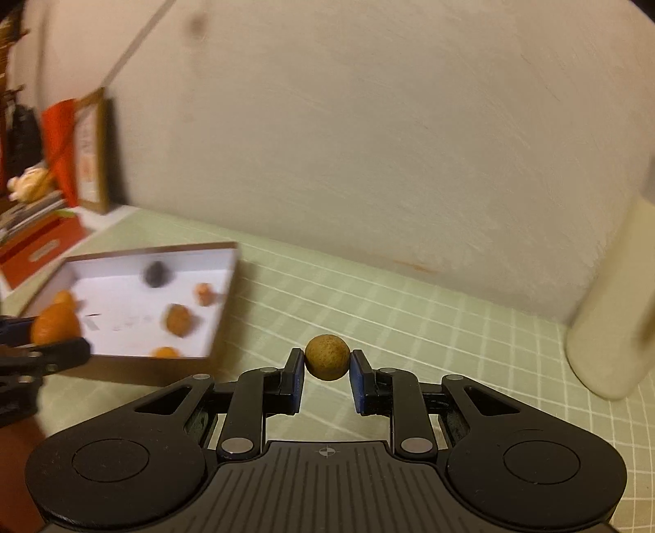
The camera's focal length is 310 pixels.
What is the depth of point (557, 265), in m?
0.321
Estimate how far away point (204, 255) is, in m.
0.414
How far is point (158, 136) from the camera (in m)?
0.542
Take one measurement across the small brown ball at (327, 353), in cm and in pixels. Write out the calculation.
Real size ~ 2.2 cm
Edge pixels: (325, 381), (329, 334)
Apparent size = sqrt((329 - 325)**2 + (381 - 334)**2) = 47 px
